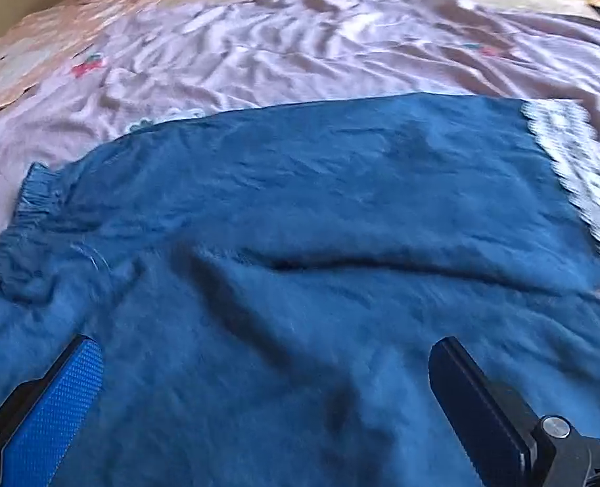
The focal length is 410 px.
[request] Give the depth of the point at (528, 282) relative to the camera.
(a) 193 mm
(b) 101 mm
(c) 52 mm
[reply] a
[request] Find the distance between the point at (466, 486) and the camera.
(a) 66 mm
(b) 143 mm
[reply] b
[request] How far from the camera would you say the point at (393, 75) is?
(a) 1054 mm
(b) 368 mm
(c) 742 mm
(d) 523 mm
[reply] b
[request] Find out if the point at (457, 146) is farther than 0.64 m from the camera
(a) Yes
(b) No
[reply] b
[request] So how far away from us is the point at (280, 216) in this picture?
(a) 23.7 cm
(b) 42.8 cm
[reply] a
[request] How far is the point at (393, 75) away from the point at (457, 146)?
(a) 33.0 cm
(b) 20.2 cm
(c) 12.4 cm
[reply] c
